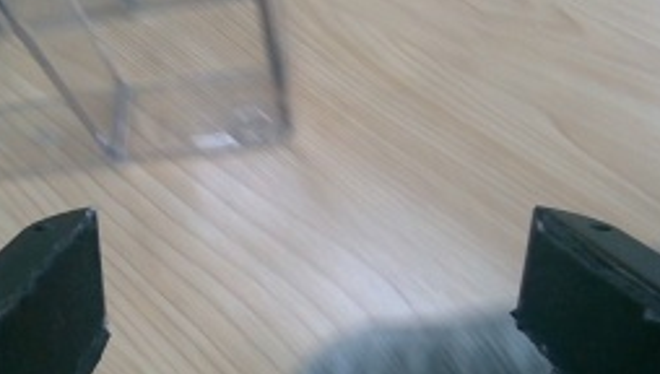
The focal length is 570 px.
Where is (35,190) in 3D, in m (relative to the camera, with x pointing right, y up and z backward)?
(-0.134, -0.002, -0.243)

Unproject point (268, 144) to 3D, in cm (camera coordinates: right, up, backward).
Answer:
(-2.7, 1.9, -24.7)

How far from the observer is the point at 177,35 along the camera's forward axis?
0.935 ft

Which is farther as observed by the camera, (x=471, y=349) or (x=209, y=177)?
(x=209, y=177)

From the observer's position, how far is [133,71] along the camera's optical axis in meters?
0.274

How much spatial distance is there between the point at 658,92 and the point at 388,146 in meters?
0.111

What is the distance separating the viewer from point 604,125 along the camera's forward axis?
24.1cm

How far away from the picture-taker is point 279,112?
0.838ft

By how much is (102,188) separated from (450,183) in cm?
14.8

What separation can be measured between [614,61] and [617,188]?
64mm

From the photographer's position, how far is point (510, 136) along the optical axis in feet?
0.791

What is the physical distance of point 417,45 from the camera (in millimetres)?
270

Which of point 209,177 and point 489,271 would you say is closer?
point 489,271

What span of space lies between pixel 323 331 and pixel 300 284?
0.066 feet

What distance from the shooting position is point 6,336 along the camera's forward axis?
62 mm

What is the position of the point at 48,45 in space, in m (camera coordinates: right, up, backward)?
(-0.150, 0.076, -0.288)

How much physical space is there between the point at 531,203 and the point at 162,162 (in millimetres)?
153

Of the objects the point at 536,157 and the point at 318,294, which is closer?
the point at 318,294

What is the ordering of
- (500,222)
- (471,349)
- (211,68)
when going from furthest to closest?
(211,68) > (500,222) > (471,349)

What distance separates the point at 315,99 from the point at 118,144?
93 millimetres

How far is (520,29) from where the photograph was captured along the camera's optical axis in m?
0.270

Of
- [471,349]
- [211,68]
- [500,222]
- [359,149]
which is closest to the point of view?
[471,349]

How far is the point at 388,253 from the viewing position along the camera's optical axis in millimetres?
218
